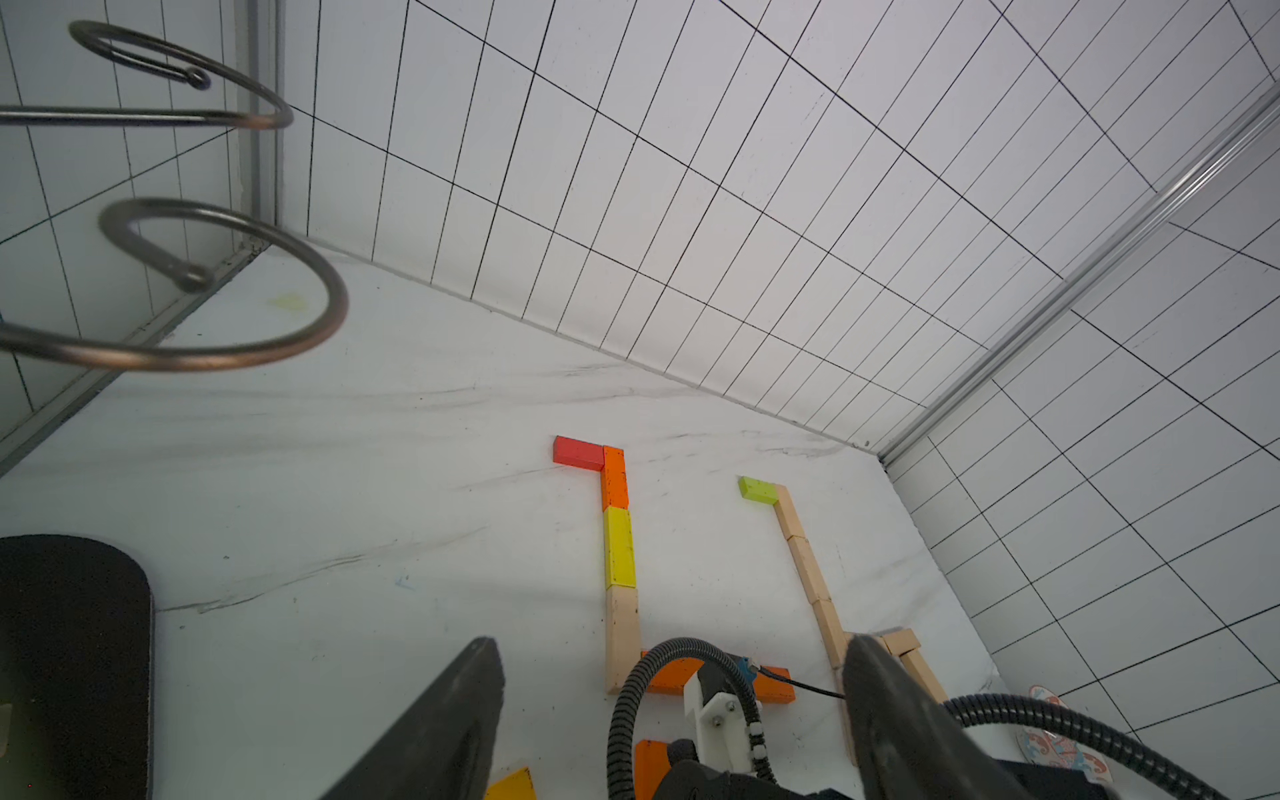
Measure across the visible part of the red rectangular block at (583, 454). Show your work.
True span ≈ 6.2 cm
Edges: (553, 448), (604, 459)
Apparent span = √((604 − 553)² + (459 − 448)²) = 52 px
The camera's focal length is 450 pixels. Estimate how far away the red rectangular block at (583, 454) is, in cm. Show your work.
Depth = focal length × true span ÷ apparent span = 450 × 6.2 ÷ 52 = 53.7 cm
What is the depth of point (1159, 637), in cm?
61.7
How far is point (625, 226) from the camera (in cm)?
64.3
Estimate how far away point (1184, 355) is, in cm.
66.1
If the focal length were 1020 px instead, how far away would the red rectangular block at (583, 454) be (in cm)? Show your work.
Depth = focal length × true span ÷ apparent span = 1020 × 6.2 ÷ 52 = 121.6 cm
